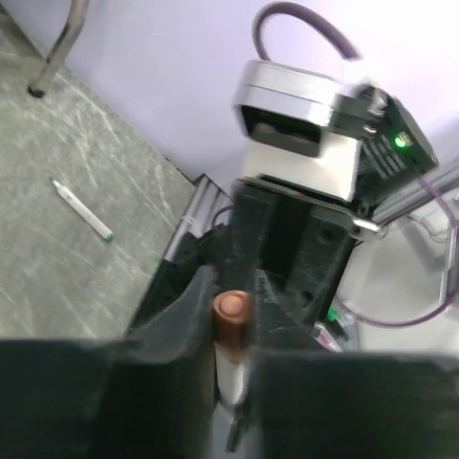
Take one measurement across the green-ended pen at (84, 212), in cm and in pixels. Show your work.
Actual size ≈ 10.8 cm
Opposite edges: (51, 180), (111, 239)
Size in pixels = √((111 - 51)² + (239 - 180)²) = 84 px
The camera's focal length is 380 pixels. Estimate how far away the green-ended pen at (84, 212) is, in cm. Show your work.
Distance = focal length × actual size / size in pixels = 380 × 10.8 / 84 = 48.9 cm
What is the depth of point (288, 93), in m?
0.16
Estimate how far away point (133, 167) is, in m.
0.63
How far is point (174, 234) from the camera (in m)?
0.62
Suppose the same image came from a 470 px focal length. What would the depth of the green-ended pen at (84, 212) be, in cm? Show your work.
Distance = focal length × actual size / size in pixels = 470 × 10.8 / 84 = 60.4 cm
